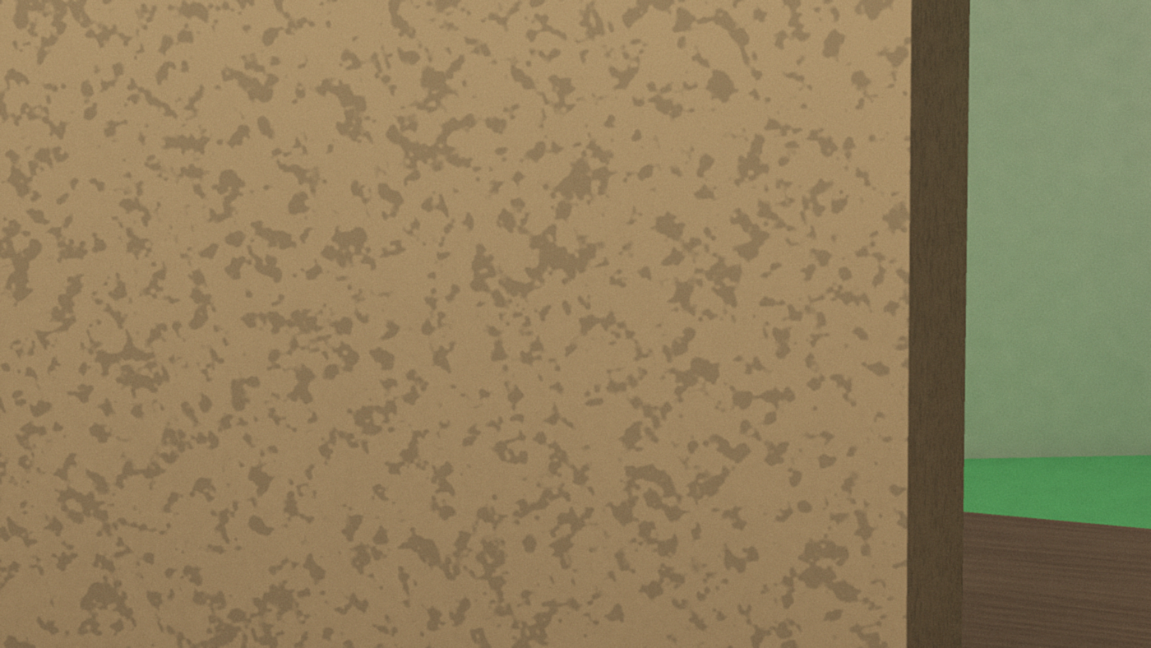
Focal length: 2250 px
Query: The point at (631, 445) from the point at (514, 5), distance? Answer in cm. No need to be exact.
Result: 6 cm
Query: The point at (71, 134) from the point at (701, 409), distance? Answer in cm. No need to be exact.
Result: 10 cm
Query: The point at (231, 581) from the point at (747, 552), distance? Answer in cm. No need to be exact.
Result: 8 cm
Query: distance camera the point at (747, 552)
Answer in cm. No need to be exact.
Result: 32 cm
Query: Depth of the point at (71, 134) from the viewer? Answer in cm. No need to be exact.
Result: 33 cm
